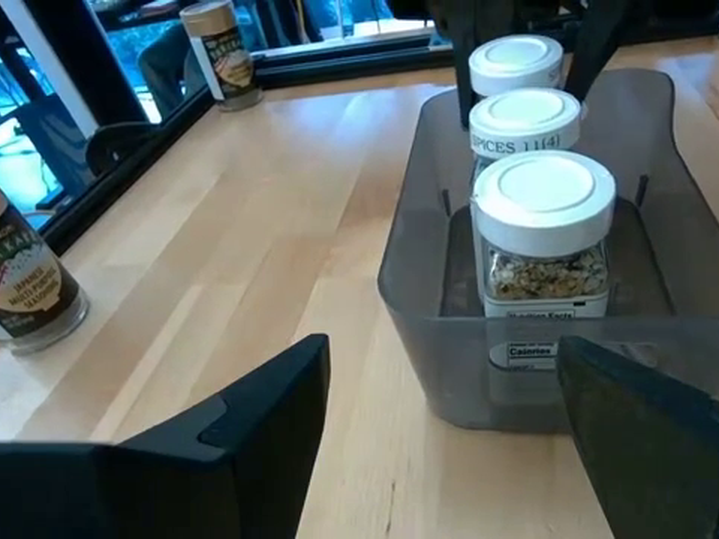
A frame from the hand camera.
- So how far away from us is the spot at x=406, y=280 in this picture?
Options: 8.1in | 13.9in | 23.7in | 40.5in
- 8.1in
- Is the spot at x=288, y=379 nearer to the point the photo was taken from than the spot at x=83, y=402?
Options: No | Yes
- Yes
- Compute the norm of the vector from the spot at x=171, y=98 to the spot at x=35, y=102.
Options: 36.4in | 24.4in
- 24.4in
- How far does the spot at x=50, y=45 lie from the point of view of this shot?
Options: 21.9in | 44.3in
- 44.3in
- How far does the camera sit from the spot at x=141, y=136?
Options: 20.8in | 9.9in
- 20.8in
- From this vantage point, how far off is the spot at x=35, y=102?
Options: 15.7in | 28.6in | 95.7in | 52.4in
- 95.7in
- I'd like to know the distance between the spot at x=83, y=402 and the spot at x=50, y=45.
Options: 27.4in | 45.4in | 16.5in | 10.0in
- 45.4in
